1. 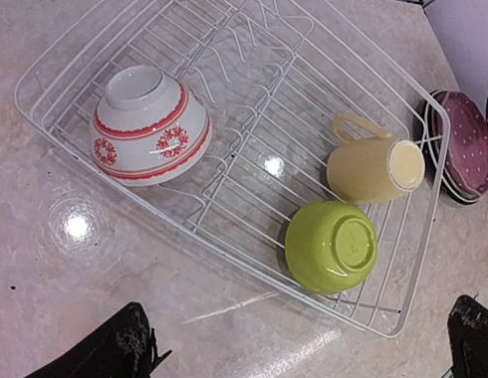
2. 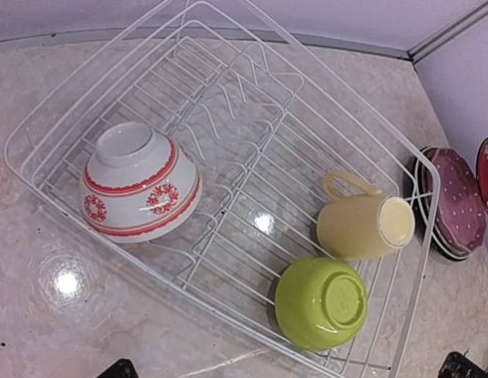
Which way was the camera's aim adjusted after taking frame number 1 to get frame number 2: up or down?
Up

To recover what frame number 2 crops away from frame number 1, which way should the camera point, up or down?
Down

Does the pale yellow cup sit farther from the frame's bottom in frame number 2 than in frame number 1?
No

